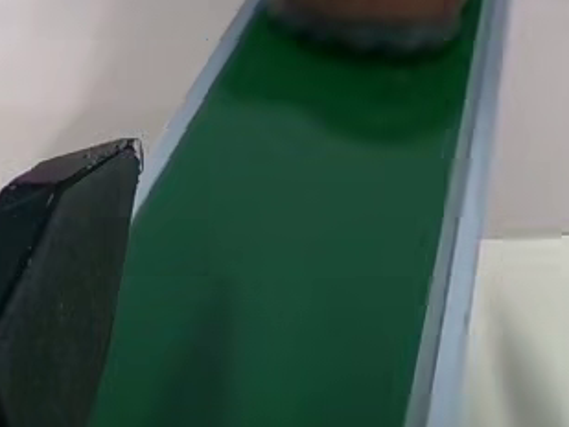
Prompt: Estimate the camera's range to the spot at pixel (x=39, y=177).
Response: Approx. 8.3 centimeters.

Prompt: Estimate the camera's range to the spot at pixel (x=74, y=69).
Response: Approx. 33.0 centimeters.

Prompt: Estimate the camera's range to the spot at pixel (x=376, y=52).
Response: Approx. 20.0 centimeters.

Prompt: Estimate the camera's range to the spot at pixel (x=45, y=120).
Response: Approx. 30.7 centimeters.

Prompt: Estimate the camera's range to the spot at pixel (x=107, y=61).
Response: Approx. 33.1 centimeters.

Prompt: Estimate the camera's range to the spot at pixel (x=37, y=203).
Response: Approx. 7.7 centimeters.

